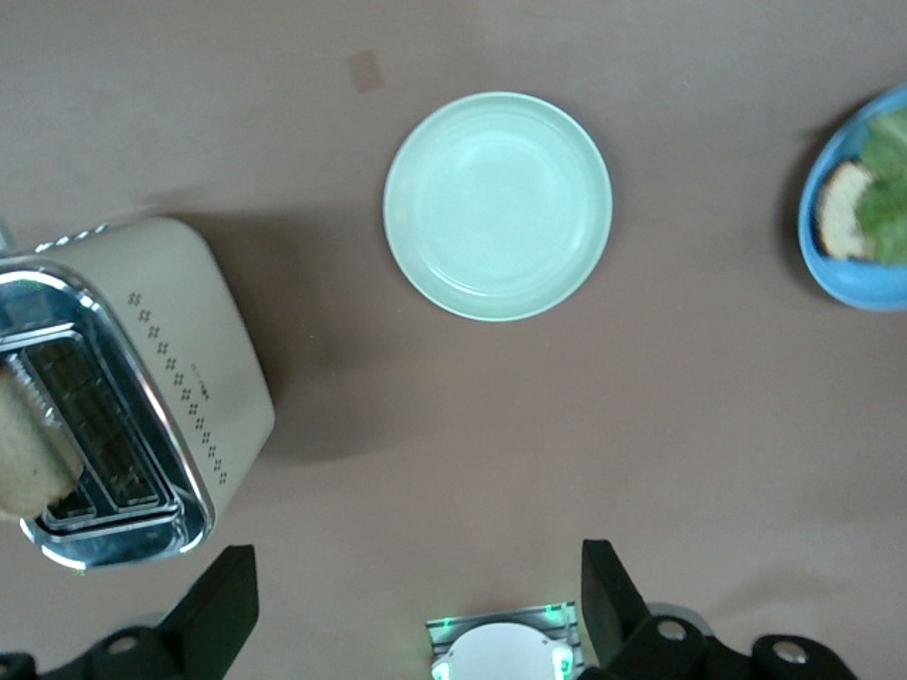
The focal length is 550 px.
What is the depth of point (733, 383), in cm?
57.4
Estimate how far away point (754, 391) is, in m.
0.577
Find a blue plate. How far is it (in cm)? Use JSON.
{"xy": [873, 286], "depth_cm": 51.9}
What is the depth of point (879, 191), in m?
0.471
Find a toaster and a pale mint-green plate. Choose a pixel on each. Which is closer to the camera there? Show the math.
Toaster: pixel (124, 336), depth ≈ 36.7 cm
Pale mint-green plate: pixel (499, 184), depth ≈ 48.9 cm
Compare the depths: 36.7 < 48.9
Closer: toaster
